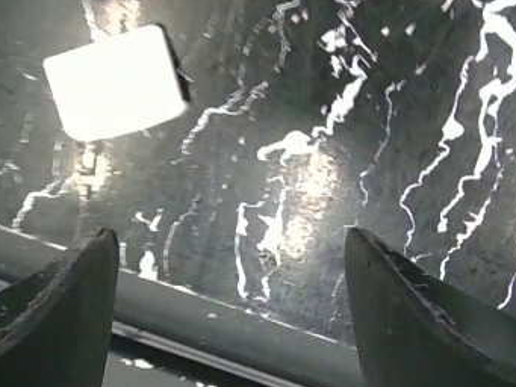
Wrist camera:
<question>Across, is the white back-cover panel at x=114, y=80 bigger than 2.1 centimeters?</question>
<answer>Yes.</answer>
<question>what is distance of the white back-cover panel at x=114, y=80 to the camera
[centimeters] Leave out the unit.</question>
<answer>23</answer>
